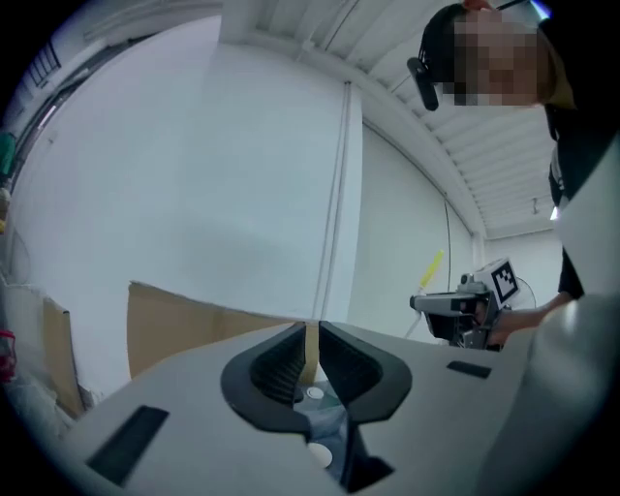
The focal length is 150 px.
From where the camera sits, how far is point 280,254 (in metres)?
0.448

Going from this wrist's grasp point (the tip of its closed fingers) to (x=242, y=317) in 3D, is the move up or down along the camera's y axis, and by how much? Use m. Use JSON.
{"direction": "down", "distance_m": 0.140}

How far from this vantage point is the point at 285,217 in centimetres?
47.0

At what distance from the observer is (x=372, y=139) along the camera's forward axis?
3.385 feet

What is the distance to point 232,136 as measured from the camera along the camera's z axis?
1.384ft

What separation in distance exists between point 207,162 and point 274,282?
454 millimetres

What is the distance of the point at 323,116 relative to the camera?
61.2 cm

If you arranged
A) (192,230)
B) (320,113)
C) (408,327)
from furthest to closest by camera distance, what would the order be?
(408,327) → (320,113) → (192,230)

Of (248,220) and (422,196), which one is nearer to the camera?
(248,220)

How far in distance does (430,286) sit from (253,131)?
5.544 ft

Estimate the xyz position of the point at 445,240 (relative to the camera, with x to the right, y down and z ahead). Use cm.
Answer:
(164.7, -8.2, 138.5)

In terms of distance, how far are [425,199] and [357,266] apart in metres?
1.270

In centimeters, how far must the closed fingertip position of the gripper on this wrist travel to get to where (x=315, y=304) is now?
38.3

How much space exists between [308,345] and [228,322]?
25.1 centimetres

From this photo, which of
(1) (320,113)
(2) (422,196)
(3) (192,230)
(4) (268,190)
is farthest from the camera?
(2) (422,196)

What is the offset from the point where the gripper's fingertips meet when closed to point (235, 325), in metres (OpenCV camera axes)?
(-0.208, 0.162, 0.237)

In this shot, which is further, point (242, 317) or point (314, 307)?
point (314, 307)

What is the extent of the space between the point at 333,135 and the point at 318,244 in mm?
572

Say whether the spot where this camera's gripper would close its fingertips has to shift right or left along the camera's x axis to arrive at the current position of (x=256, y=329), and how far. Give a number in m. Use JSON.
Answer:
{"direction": "left", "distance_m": 0.155}

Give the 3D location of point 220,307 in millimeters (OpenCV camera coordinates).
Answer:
(-245, 167, 352)

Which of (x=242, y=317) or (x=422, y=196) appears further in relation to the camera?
(x=422, y=196)

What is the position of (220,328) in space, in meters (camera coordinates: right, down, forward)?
(-0.239, 0.221, 0.329)

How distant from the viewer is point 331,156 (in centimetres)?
58.8

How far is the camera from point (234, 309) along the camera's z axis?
0.368 m

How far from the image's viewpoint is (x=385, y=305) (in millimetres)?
829

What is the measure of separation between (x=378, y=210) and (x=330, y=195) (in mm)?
515

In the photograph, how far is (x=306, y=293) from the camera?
46.3 centimetres
